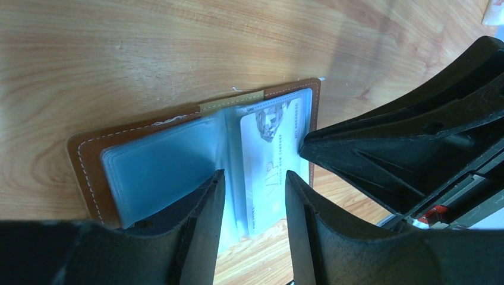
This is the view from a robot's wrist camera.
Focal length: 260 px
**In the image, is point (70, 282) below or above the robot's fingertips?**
below

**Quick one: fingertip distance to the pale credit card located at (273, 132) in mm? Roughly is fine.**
33 mm

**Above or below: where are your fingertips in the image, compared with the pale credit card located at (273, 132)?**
below

